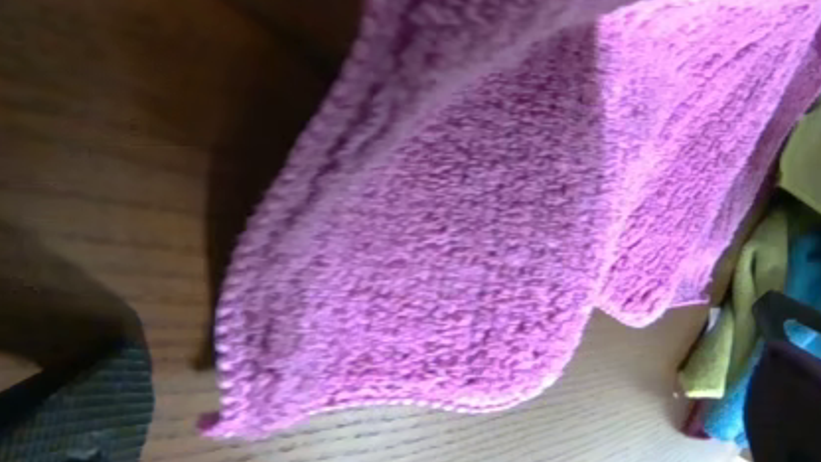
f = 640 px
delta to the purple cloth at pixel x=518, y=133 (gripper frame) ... Right: 2 centimetres; up: 2 centimetres; forward: 4 centimetres.
